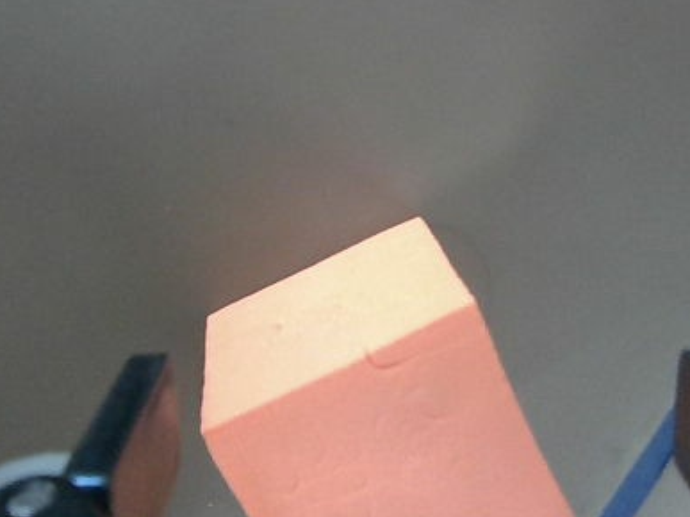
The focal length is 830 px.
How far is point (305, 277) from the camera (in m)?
0.213
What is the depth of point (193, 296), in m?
0.218
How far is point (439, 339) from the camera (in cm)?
16.0
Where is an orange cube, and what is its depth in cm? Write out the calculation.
Position in the image: (369, 437)
Edges: (238, 498), (504, 372)
Size in the image = √((504 − 238)² + (498 − 372)²) = 294 px
Real size ≈ 5.7 cm
Distance = focal length × real size / size in the image = 830 × 5.7 / 294 = 16.1 cm
